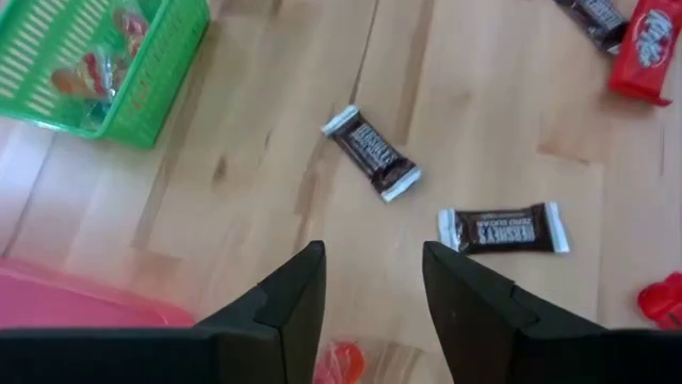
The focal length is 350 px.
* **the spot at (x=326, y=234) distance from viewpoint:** 23.2 cm
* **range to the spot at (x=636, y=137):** 23.0 cm
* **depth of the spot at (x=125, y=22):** 26.4 cm
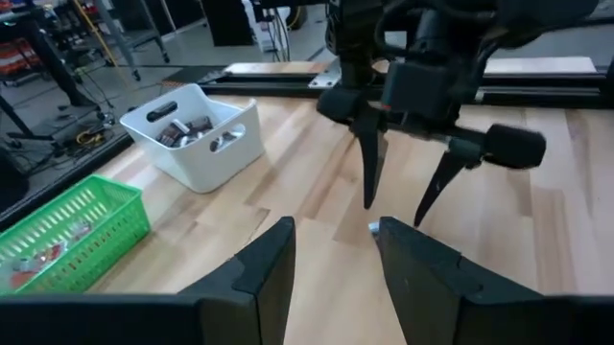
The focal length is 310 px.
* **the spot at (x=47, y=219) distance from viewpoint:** 36.6 cm
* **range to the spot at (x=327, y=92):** 28.9 cm
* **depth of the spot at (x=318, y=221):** 34.4 cm
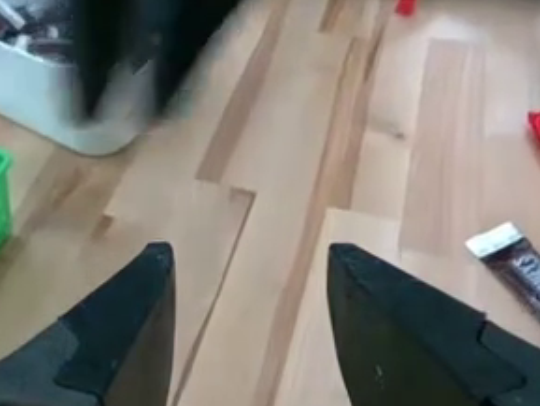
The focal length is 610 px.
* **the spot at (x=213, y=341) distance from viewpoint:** 31.3 cm
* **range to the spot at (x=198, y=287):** 33.4 cm
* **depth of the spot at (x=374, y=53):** 47.9 cm
